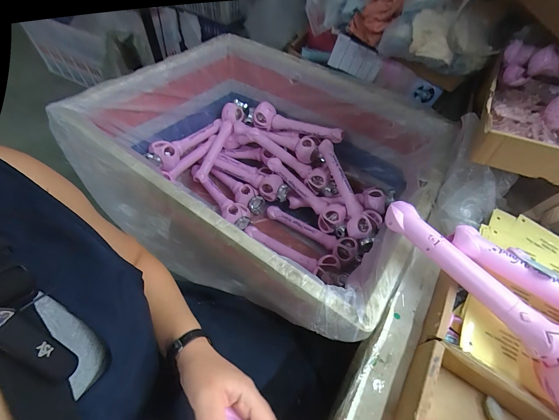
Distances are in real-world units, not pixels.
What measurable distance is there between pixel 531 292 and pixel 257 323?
42.3cm

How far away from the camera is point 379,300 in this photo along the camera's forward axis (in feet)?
1.302

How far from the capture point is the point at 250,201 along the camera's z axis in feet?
3.016

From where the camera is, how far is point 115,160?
0.526 meters

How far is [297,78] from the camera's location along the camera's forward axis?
0.799 metres

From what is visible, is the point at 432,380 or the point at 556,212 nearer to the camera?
the point at 432,380

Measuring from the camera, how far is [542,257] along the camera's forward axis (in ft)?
1.372

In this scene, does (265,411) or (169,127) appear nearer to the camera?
(265,411)

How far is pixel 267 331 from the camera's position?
47.8cm

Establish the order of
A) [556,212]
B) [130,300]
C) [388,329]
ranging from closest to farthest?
[130,300]
[388,329]
[556,212]

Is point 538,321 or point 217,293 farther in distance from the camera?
point 217,293

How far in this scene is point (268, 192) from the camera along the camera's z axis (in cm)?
89.3

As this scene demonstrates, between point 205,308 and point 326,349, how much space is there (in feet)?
0.750

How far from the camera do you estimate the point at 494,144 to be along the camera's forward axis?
1.302ft

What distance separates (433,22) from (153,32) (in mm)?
1005

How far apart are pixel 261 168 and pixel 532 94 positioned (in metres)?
0.725

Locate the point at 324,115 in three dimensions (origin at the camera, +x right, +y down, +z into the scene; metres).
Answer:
(0.142, -0.301, 0.838)

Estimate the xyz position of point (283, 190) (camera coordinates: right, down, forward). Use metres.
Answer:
(0.014, -0.068, 0.903)

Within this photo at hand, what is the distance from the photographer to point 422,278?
45.1cm

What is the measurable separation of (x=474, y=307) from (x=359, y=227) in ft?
1.396

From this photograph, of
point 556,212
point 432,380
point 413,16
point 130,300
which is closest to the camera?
point 130,300

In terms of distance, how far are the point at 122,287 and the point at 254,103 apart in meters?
0.911

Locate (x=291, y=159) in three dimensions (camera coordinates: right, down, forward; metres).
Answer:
(0.040, -0.173, 0.911)
